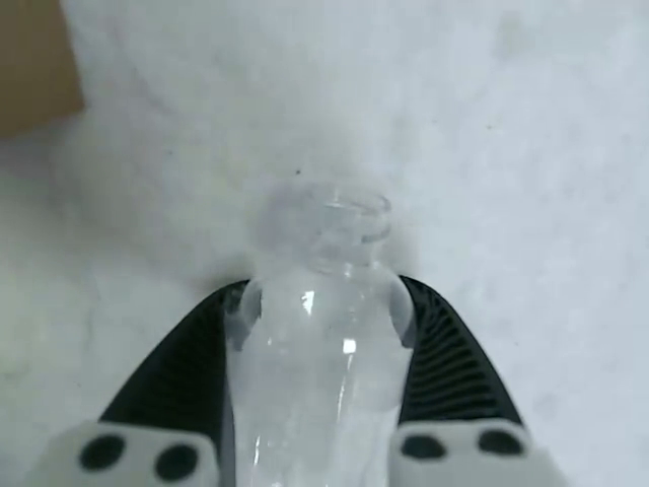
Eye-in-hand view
How far does the camera sit from the white table seen at [527, 121]? Answer in inches. Roughly is fine. Tell me briefly. -> 5 inches from the camera.
For this image, is the point at [345, 217] less than 2.2 inches away from the camera? -> no
Say the depth of the point at [495, 225]. Answer in inches. Roughly is fine. Tell me briefly. -> Somewhere near 5 inches.
how far away is the point at [289, 403] from the camera in this shot
Answer in inches. Roughly is fine. Answer in a sentence. -> The point at [289, 403] sits about 6 inches away.
Where along the depth axis is the point at [327, 53], counting from the camera? Answer in inches. Roughly is fine. Tell me briefly. -> About 5 inches from the camera.
What is the distance between the camera and the point at [336, 191]? Answer in inches. Roughly is fine. Tell me briefly. -> 5 inches, roughly.
what is distance of the point at [443, 121] to the camera
Answer in inches. Roughly is fine. Tell me briefly. -> 5 inches, roughly.
What is the distance between the camera and the point at [514, 209]? Answer in inches. Roughly is fine. Answer in a sentence. -> It's about 5 inches away.
